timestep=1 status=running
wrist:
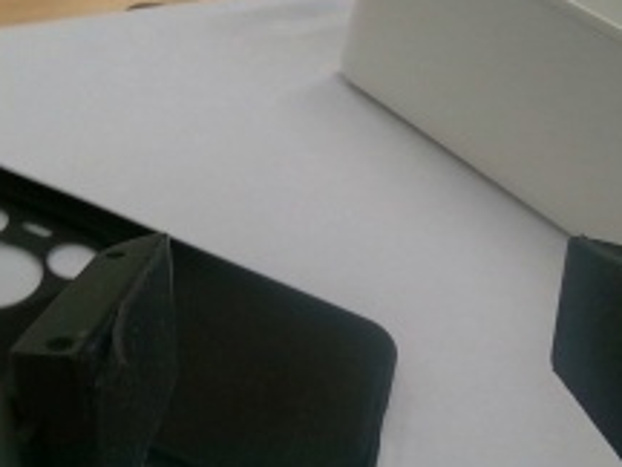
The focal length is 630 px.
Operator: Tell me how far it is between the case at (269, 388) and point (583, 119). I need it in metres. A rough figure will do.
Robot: In the real scene, the case at (269, 388) and point (583, 119) are separated by 0.19 metres, point to point.
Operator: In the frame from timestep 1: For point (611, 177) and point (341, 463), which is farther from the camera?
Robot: Of point (611, 177) and point (341, 463), the camera is farther from point (611, 177).
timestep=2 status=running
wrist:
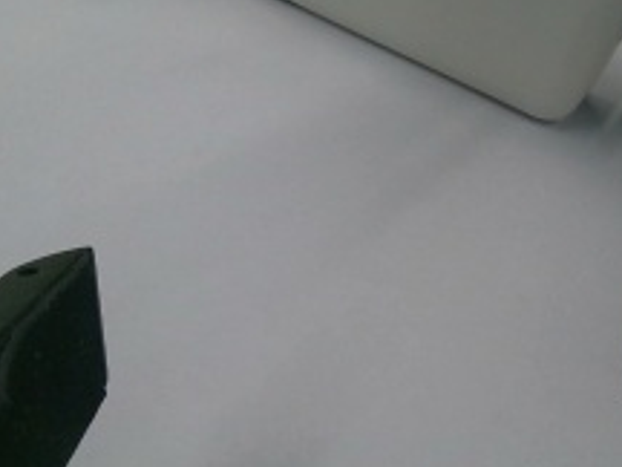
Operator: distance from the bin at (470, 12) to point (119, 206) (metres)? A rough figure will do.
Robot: The direct distance between the bin at (470, 12) and point (119, 206) works out to 0.23 metres.
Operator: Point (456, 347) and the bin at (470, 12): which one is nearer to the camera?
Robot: In the depth comparison of point (456, 347) and the bin at (470, 12), the closer one is point (456, 347).
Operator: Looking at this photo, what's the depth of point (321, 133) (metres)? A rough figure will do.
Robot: In this image, the depth of point (321, 133) is roughly 0.31 metres.
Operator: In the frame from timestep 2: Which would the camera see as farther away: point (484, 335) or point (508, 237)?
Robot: Of point (484, 335) and point (508, 237), the more remote from the camera is point (508, 237).
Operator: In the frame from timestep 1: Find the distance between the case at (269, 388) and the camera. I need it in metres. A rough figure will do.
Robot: The case at (269, 388) lies at roughly 0.19 metres from the camera.
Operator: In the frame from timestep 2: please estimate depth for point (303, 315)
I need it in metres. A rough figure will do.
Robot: The distance between the lens and point (303, 315) is 0.22 metres.
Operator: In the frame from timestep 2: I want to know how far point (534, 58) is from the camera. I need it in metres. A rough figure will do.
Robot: The distance between the lens and point (534, 58) is 0.35 metres.
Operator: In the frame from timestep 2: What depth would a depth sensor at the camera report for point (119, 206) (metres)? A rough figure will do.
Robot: From the lens, point (119, 206) is about 0.24 metres away.
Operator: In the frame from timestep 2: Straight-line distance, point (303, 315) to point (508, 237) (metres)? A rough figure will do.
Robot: The distance separating point (303, 315) and point (508, 237) is roughly 0.11 metres.
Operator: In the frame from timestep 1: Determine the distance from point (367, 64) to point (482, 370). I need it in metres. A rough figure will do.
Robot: A string stretched from point (367, 64) to point (482, 370) would measure 0.19 metres.
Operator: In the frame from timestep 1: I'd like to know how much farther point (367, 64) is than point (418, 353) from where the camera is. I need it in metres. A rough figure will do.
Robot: Along the viewing axis, point (367, 64) lies beyond point (418, 353) by 0.12 metres.
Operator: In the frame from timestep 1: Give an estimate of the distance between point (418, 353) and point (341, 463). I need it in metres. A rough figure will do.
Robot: Point (418, 353) and point (341, 463) sit about 0.06 metres from each other.
